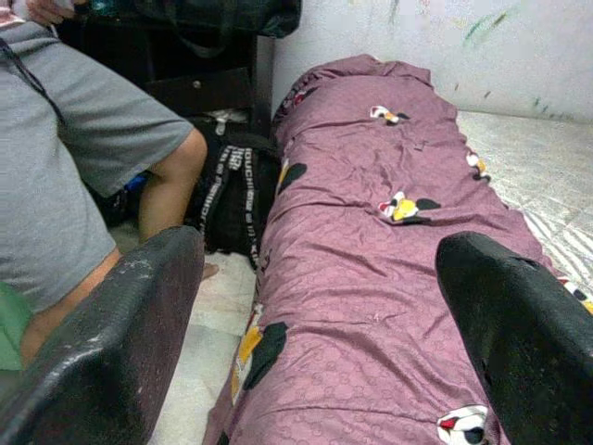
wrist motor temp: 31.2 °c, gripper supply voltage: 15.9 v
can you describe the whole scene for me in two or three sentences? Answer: a long purple-pink cloth with cartoon character prints is laid out down the middle, with a pale wall behind it. on the left, someone in grey shorts is sitting next to a black bag with white lettering on its strap. two dark gripper fingers show at the bottom left and right.
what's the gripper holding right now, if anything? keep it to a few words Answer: nothing, it looks empty
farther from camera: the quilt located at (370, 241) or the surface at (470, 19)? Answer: the surface at (470, 19)
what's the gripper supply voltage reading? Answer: the gripper supply voltage is 15.9 v.
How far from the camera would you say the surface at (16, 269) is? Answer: about 470mm
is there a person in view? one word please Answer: yes
